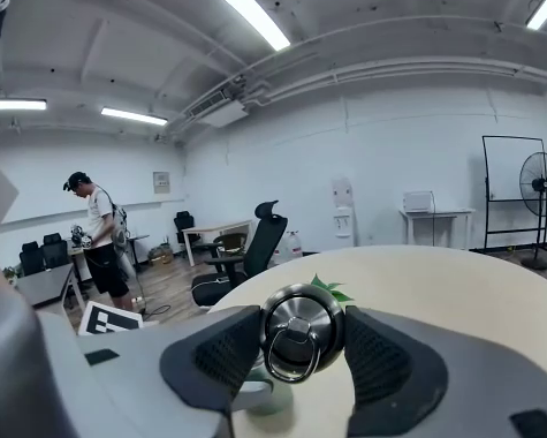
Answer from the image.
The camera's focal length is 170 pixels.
Prompt: Tell me the distance between the surface at (377, 300) and the surface at (190, 250). I need it in m. Answer in a sentence.
Response: Measured point to point, the surface at (377, 300) and the surface at (190, 250) are 3.46 metres apart.

Prompt: Give me the depth of the surface at (321, 197). I need it in m. Answer in a sentence.
Response: Measured from the camera, the surface at (321, 197) is 2.68 metres away.

Prompt: Is the surface at (333, 134) in excess of 1.3 metres from the lens? (yes/no)
Response: Yes.

Prompt: Need the farther of the surface at (190, 250) and the surface at (291, 135) from the camera. Answer in a sentence.
Response: Looking at the surface at (190, 250) and the surface at (291, 135), the one further back is the surface at (190, 250).

Prompt: Estimate depth: the surface at (377, 300). I need it in m. Answer in a sentence.
Response: The estimated depth of the surface at (377, 300) from the camera is 0.37 metres.

Prompt: The surface at (169, 250) closer than the surface at (388, 125)? (yes/no)
Response: No.

